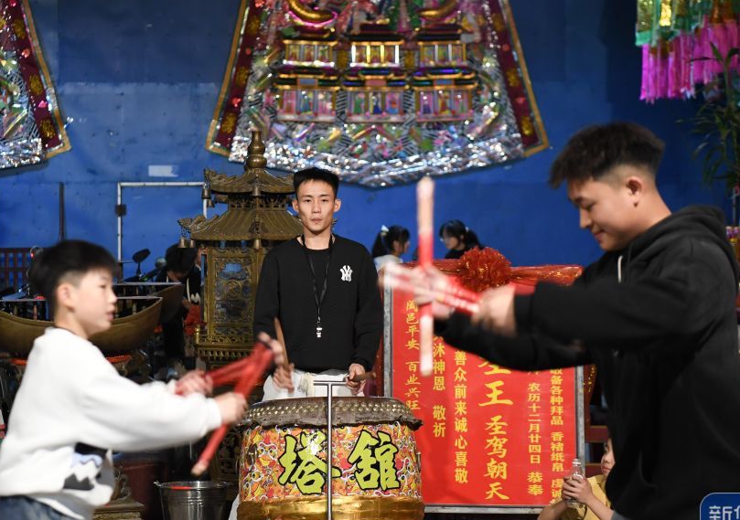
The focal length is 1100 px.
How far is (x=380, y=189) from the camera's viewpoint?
11705 millimetres

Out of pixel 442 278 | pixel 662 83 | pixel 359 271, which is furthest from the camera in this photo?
pixel 662 83

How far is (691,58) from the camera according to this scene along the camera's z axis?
9.92m

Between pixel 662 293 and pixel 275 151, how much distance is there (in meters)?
9.60

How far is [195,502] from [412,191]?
6562 millimetres

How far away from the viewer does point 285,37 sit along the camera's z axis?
37.9 ft

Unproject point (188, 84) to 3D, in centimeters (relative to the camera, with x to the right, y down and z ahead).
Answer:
(-192, -187, 1172)

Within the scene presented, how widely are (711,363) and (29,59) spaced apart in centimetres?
1044

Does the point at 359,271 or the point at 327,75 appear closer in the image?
the point at 359,271

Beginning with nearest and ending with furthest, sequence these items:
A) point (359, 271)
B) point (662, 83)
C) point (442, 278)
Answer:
point (442, 278) → point (359, 271) → point (662, 83)

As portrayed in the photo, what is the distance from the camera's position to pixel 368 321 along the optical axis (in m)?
5.07

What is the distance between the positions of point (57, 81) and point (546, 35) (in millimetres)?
5209

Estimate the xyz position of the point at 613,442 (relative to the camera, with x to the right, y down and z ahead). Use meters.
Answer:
(0.56, 0.42, 2.56)

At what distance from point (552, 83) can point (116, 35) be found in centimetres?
466

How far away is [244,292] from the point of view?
5.82 metres

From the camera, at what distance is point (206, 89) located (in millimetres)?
11714

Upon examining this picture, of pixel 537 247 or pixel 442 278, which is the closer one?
pixel 442 278

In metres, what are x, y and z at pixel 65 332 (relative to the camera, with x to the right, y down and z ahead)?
(-0.77, 0.18, 2.79)

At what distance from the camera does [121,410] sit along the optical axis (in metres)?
2.63

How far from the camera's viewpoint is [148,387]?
2778 mm

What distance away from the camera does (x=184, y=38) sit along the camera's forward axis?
11.7 meters

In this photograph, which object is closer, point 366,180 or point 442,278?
point 442,278

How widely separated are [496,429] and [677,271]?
3.57 m
